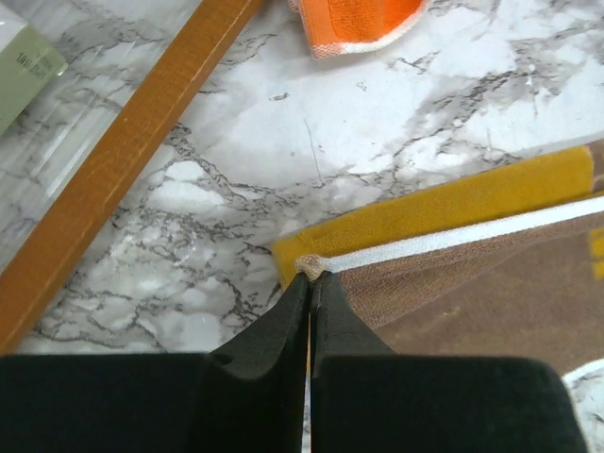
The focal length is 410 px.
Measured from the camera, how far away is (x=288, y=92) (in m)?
0.220

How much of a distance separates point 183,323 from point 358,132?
0.136 meters

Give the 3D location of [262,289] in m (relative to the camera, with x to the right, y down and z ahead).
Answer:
(-0.020, 0.033, 0.214)

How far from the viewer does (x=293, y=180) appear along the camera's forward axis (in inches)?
8.61

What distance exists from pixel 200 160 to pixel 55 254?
3.00 inches

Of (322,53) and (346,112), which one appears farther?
(346,112)

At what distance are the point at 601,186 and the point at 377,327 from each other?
0.570 feet

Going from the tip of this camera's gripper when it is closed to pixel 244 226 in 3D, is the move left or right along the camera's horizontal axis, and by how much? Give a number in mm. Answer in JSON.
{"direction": "left", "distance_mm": 34}

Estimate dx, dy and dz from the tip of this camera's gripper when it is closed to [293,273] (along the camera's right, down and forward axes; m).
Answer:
(-0.008, 0.004, 0.066)

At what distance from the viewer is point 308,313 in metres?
0.112

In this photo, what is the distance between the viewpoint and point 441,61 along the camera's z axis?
236mm

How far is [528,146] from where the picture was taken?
0.805 feet

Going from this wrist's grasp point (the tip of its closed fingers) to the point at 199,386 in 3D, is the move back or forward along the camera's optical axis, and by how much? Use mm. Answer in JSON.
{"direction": "back", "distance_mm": 115}

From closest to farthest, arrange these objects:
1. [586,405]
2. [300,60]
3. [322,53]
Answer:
[322,53], [300,60], [586,405]

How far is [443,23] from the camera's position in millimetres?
238

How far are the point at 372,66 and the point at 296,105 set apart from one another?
0.050 meters

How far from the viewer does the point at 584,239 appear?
24.5 cm

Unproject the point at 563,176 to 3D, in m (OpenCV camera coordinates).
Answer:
(0.163, -0.031, 0.242)

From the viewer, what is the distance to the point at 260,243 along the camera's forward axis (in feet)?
0.704

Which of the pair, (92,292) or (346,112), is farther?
(346,112)

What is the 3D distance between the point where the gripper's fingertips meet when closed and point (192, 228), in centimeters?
8.6

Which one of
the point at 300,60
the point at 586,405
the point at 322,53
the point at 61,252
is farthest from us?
the point at 586,405

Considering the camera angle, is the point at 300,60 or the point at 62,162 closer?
the point at 62,162

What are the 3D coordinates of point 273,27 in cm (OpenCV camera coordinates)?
(-1.5, -10.6, 21.9)

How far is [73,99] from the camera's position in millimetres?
201

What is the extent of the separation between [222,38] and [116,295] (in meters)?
0.130

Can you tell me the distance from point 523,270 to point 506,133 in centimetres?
8.5
